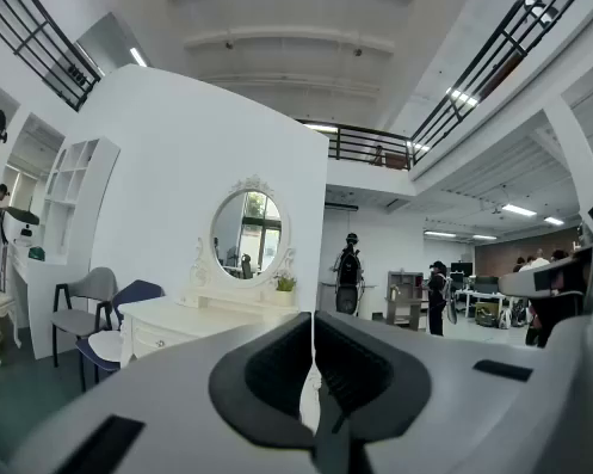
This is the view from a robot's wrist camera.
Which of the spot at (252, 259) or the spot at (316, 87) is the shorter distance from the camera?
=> spot at (252, 259)
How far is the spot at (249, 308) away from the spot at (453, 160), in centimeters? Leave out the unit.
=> 302.5
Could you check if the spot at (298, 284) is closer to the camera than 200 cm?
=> Yes
